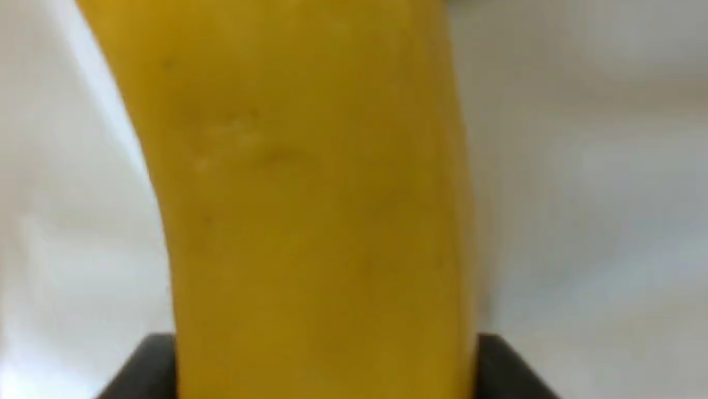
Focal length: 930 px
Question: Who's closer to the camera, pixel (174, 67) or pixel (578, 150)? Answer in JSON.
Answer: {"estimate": "pixel (174, 67)"}

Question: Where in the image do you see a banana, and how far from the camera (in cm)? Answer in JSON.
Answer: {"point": [298, 131], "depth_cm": 8}

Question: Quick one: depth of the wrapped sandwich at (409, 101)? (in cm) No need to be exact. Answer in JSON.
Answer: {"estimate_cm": null}

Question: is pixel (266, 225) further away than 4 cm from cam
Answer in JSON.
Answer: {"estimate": true}

